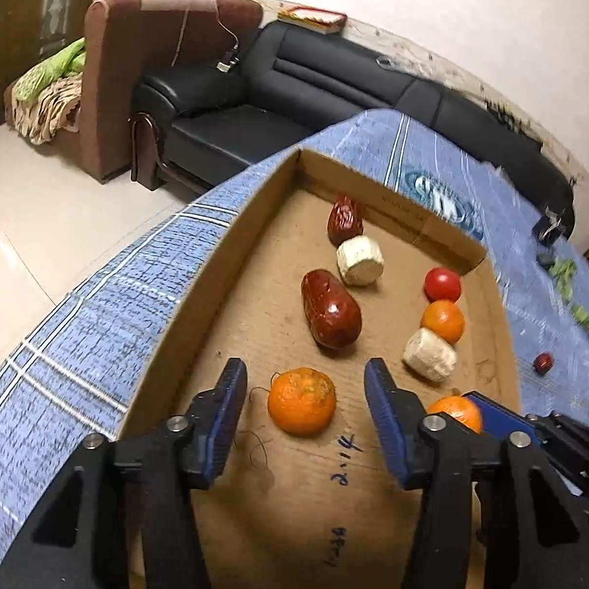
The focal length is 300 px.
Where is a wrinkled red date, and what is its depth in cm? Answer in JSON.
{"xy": [333, 313], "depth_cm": 15.0}
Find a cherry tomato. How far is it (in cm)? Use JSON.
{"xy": [441, 283], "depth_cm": 21.3}
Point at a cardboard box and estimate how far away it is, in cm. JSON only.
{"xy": [268, 518], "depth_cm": 10.4}
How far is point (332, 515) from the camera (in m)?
0.113
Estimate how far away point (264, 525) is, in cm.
10.2
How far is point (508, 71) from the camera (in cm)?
91.0
